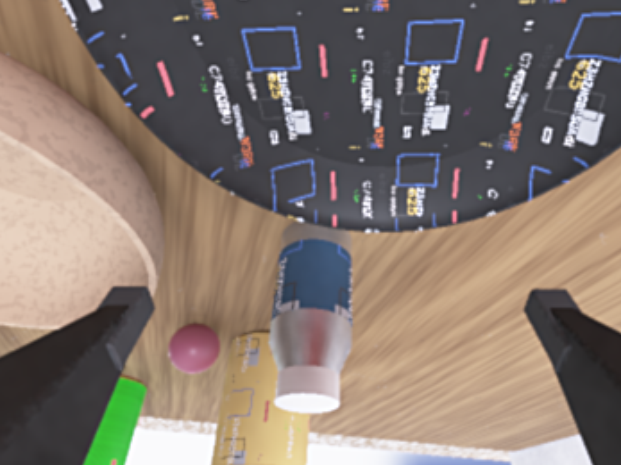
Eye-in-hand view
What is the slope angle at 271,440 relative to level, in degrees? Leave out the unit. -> 90
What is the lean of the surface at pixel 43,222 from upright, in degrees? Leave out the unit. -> 56
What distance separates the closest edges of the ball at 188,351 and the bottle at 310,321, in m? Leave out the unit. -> 0.115
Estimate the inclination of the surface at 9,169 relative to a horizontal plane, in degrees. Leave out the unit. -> 0
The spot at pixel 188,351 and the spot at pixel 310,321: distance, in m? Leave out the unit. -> 0.162
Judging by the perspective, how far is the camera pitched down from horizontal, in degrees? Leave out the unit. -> 39
